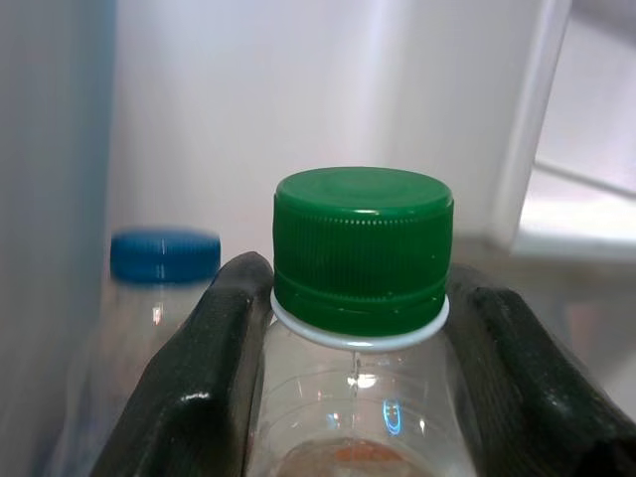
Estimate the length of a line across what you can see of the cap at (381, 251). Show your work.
Actual span ≈ 3.0 cm
Edges: (273, 248), (450, 254)
Span in the image = √((450 − 273)² + (254 − 248)²) = 177 px
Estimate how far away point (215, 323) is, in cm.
6.5
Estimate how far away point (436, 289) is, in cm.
6.8
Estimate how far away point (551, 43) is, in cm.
17.1
